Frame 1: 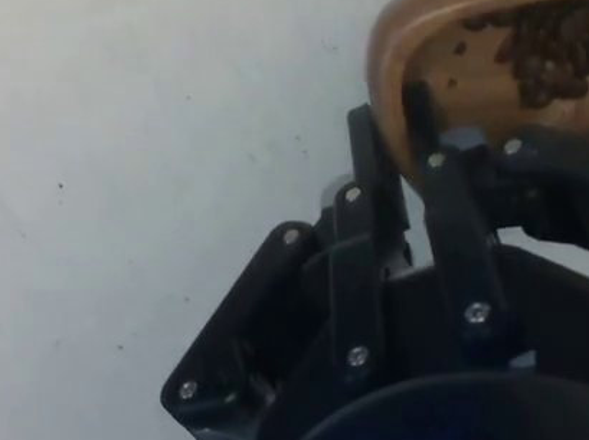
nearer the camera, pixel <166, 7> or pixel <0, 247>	pixel <166, 7>
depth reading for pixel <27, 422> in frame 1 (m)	0.610
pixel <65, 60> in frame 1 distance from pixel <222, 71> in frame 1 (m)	0.084
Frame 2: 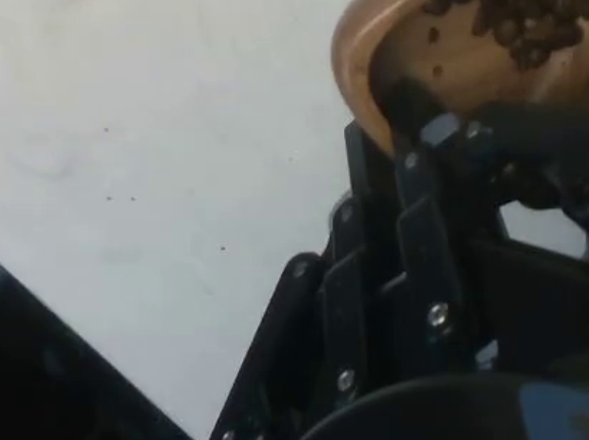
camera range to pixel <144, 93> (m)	0.513
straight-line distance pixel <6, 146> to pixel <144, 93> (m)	0.146
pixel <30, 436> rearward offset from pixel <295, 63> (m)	0.922
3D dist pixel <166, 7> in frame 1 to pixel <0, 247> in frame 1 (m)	0.197
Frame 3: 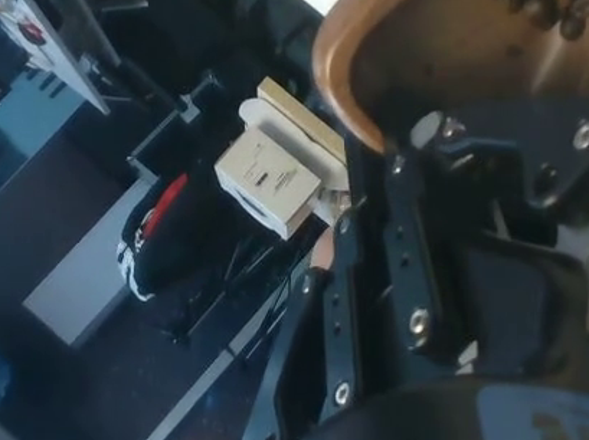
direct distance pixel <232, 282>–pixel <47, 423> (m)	1.214
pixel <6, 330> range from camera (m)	4.503
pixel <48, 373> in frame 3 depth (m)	4.506
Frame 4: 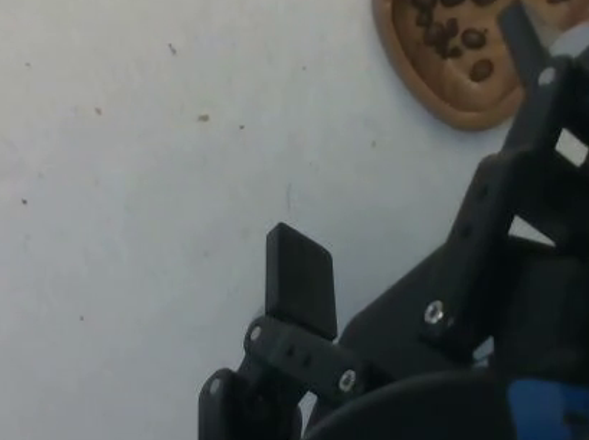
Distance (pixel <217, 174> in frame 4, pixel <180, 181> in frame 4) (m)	0.020
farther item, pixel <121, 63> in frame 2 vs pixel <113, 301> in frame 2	pixel <113, 301> in frame 2
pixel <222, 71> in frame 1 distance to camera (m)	0.432
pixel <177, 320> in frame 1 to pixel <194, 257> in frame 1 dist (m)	0.050
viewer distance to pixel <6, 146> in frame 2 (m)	0.605
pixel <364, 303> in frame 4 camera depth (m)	0.417
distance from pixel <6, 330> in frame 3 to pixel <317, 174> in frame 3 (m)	3.540
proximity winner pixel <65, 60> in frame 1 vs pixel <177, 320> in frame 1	pixel <65, 60> in frame 1
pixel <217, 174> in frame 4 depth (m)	0.410
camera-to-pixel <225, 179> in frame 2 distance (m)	0.524
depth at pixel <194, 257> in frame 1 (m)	0.497
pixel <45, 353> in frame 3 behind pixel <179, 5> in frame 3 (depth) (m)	2.084
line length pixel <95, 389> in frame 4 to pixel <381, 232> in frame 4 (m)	0.188
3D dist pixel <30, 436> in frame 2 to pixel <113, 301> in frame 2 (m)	0.812
